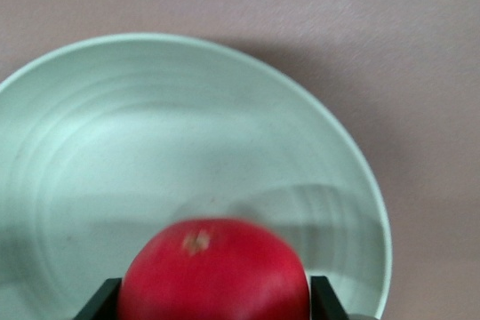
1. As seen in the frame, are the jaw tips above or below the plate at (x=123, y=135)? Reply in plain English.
The jaw tips appear below the plate at (x=123, y=135) in the frame.
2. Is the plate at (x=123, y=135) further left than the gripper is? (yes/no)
yes
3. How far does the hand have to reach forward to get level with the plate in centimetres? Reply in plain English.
About 2.1 centimetres along the axis.
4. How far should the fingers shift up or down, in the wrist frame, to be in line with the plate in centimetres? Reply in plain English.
The plate is 7.2 centimetres up.
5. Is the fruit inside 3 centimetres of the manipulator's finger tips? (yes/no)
no
